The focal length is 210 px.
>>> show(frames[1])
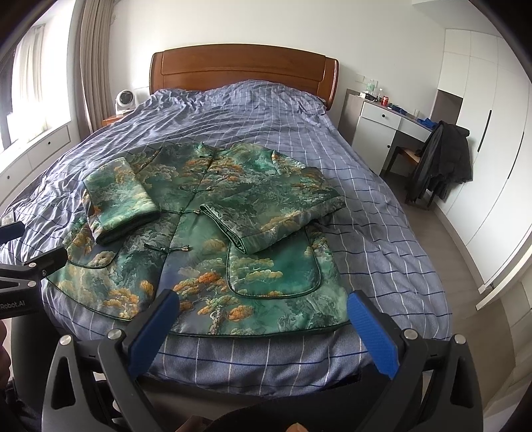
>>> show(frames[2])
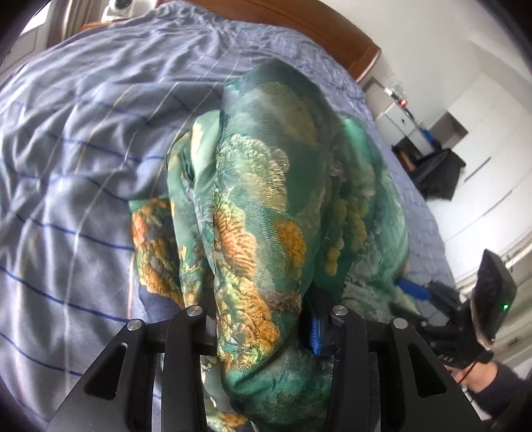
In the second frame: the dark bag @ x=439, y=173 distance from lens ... 143.7 cm.
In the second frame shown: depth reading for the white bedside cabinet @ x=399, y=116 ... 135.7 cm.
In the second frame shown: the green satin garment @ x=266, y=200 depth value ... 7.0 cm.
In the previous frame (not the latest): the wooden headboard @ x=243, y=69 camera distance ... 145.9 cm.
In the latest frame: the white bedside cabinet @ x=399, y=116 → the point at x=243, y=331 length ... 198.9 cm.
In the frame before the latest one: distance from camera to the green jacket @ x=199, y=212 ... 37.8 cm.
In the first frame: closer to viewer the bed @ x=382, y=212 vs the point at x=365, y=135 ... The bed @ x=382, y=212.
